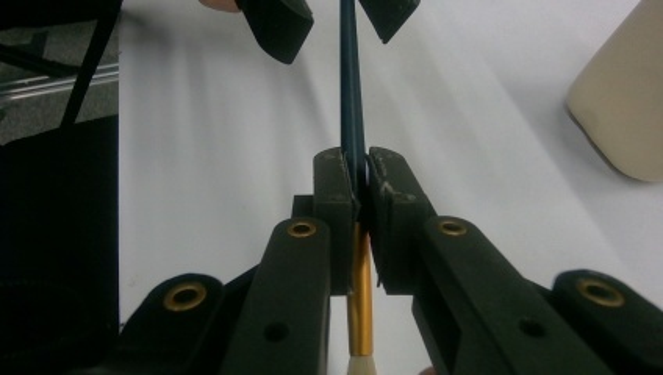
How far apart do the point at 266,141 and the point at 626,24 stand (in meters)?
0.209

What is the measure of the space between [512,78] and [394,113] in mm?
95

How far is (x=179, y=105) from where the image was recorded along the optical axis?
0.762 feet

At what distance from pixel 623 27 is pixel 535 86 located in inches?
2.49

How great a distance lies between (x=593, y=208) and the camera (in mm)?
197

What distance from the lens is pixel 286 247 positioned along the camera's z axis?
0.068 metres

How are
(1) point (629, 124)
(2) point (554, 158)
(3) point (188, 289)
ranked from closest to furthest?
(3) point (188, 289), (1) point (629, 124), (2) point (554, 158)

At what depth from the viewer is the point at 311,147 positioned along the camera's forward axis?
21.6 cm

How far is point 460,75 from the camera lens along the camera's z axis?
247 millimetres

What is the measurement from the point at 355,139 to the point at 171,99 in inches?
7.32

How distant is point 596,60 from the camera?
0.649 ft

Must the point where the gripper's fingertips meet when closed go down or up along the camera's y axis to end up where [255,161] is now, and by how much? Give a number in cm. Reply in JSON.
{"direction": "up", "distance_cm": 2.2}

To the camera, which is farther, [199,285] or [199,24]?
[199,24]

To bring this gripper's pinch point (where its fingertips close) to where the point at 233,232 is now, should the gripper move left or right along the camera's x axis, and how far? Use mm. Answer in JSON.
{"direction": "left", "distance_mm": 63}

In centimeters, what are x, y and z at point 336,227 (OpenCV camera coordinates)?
(0.1, 0.9, 8.0)

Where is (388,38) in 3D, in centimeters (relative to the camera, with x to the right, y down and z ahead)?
(2.5, -6.5, 14.9)

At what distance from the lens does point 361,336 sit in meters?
0.102

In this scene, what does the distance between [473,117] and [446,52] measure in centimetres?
6.4

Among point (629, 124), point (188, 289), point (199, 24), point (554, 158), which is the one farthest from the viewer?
point (199, 24)

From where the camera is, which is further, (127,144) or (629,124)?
(127,144)

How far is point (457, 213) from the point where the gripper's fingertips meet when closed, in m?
0.104

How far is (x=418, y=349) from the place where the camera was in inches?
6.32

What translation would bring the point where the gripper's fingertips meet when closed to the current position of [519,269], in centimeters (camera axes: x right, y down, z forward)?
(9.2, 3.7, 6.7)

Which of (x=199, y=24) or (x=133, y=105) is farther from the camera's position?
(x=199, y=24)

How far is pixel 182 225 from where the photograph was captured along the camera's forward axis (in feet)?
0.622

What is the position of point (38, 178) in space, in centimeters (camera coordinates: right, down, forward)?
(-23.4, -0.7, 27.0)

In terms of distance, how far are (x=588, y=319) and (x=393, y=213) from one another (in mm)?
39
